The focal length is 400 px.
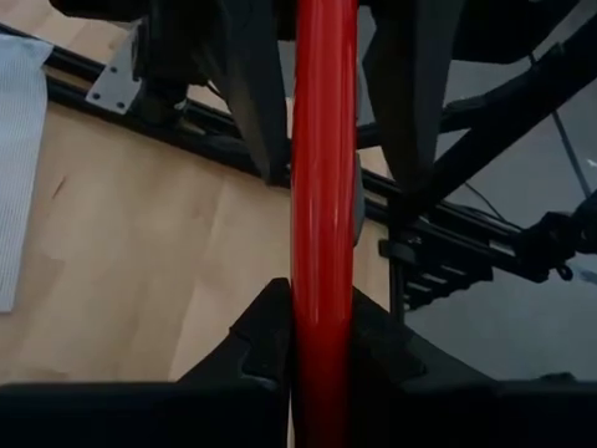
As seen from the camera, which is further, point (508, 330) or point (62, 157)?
point (508, 330)

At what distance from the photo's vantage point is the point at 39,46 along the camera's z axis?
0.469 metres

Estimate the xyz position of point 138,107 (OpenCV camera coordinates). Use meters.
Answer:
(-0.197, -0.143, 0.483)

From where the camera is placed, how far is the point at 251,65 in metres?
0.111

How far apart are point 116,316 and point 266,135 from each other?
1.118ft

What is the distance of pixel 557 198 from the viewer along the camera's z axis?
2.267 metres

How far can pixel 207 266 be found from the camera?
1.481ft

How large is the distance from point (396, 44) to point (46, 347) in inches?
14.72

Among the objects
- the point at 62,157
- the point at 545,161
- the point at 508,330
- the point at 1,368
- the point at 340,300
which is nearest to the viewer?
the point at 340,300

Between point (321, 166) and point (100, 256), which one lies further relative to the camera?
point (100, 256)

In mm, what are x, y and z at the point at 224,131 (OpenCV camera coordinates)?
(-101, -125, 541)

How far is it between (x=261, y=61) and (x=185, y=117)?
1.441ft

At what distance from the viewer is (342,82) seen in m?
0.085

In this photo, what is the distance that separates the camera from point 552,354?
1.676 meters

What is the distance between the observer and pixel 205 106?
1.760 feet

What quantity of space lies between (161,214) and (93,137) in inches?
5.22

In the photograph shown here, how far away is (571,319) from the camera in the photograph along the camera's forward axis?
1841 mm

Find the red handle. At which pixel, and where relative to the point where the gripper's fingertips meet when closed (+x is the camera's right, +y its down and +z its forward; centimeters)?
[321, 187], offset (0.2, -2.7, -2.7)
